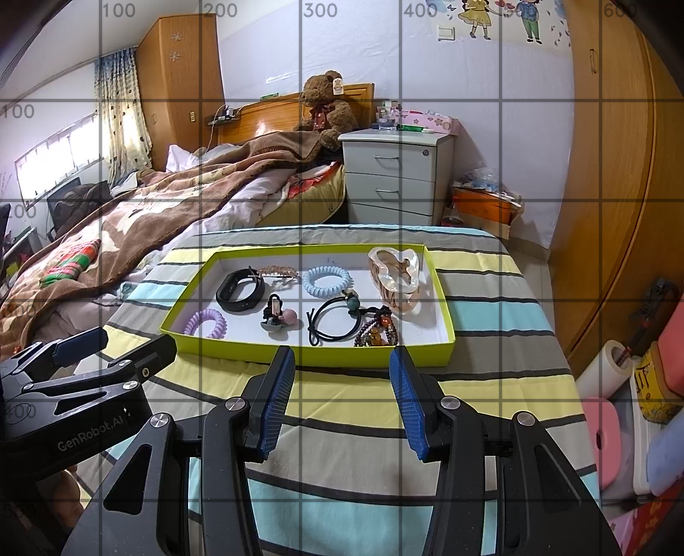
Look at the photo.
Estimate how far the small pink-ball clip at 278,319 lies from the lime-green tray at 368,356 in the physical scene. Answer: 97 millimetres.
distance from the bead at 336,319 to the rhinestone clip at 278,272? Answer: 104 millimetres.
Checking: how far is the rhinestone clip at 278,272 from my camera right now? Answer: 318 millimetres.
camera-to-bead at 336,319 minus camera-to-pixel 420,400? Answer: 184 millimetres.
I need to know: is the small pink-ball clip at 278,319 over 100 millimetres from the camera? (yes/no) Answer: Yes.
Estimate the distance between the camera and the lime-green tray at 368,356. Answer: 201 millimetres.
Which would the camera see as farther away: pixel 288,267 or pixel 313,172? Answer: Pixel 313,172.
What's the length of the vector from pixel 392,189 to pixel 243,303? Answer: 880 millimetres.
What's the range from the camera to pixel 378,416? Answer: 181 millimetres.
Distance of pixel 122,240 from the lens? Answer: 669 millimetres.
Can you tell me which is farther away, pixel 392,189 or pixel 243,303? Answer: Pixel 392,189.
